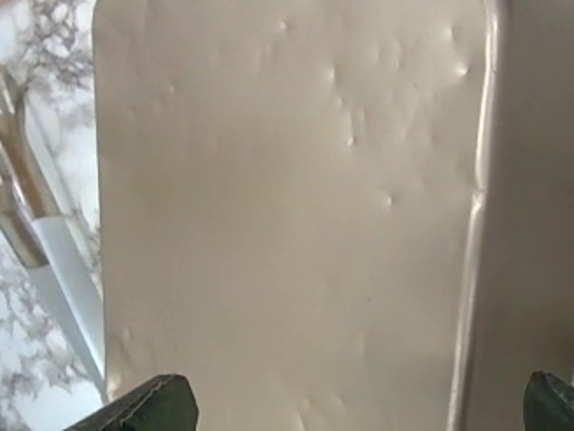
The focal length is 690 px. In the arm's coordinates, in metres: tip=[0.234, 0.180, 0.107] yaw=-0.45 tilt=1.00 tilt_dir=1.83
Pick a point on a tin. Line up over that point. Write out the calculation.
Tin: at (328, 226)
Where the gripper would land: (448, 363)
Gap right in the image ≈ -0.041 m
Gap up in the image ≈ 0.032 m
Image right, in the arm's axes = (cos(yaw), sin(yaw)) = (cos(-0.45), sin(-0.45)) = (0.900, -0.435)
Image up, in the arm's axes = (-sin(yaw), cos(yaw)) = (0.435, 0.900)
Move = gap right × image right + gap up × image up = -0.041 × (0.900, -0.435) + 0.032 × (0.435, 0.900) = (-0.023, 0.047) m
New position = tip + move = (0.234, 0.180) + (-0.023, 0.047) = (0.211, 0.227) m
Length of the move = √((-0.023)² + 0.047²) = 0.052 m
Lined up to begin with (within 0.02 m)? 0.052 ≥ 0.02, so no
